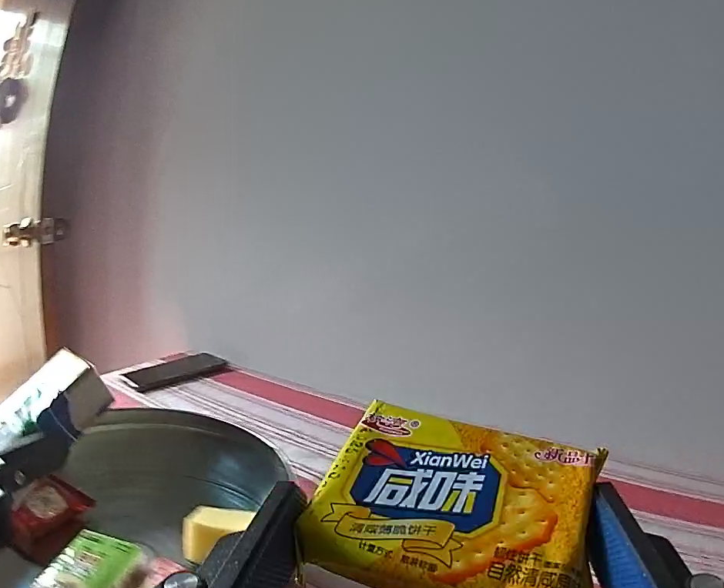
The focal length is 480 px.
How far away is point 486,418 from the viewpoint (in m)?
0.517

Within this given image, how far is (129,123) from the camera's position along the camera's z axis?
84.3 cm

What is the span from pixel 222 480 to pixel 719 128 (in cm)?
56.4

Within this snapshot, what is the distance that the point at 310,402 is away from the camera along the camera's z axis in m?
0.585

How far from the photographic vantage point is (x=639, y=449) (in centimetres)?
42.5

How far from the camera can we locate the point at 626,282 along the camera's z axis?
42.5 cm

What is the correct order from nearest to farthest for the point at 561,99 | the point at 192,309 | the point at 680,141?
the point at 680,141 → the point at 561,99 → the point at 192,309

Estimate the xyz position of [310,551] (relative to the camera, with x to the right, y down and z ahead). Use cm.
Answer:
(-1.4, 5.8, 9.7)

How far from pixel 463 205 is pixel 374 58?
0.228 meters

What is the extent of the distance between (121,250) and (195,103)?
33.6 cm

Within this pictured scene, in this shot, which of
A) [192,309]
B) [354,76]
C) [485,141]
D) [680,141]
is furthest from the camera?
[192,309]

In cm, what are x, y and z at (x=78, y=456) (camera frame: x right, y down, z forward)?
(-25.5, 12.8, 34.6)

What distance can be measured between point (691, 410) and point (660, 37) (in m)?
0.403

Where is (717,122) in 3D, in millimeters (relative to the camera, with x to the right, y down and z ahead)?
(340, -190, 355)

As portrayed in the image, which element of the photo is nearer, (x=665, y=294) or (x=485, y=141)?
(x=665, y=294)

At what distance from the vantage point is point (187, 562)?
27.6cm

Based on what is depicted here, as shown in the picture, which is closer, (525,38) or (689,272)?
(689,272)

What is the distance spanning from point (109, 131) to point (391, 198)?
2.367 feet

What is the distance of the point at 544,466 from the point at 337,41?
615 millimetres

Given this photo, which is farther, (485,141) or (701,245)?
(485,141)

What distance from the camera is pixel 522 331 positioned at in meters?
0.487

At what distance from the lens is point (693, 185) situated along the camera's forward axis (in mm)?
378

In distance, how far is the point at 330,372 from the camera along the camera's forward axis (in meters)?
0.626
